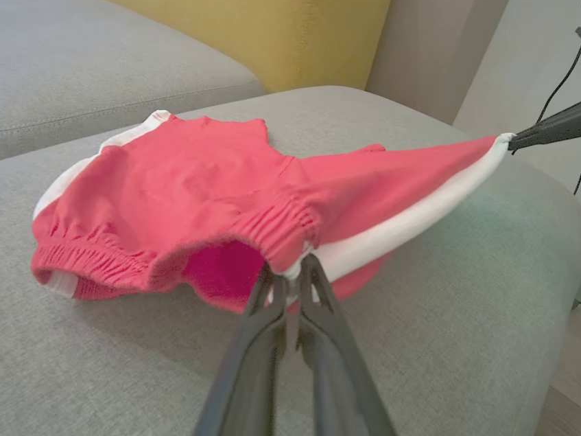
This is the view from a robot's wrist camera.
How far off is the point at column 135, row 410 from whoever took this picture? 16.4cm
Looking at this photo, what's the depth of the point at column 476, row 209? 37.3cm
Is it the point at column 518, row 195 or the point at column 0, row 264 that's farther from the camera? The point at column 518, row 195
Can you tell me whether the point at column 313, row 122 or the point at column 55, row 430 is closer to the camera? The point at column 55, row 430
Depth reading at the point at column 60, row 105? 49.1cm
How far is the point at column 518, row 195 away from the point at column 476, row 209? 9.6cm
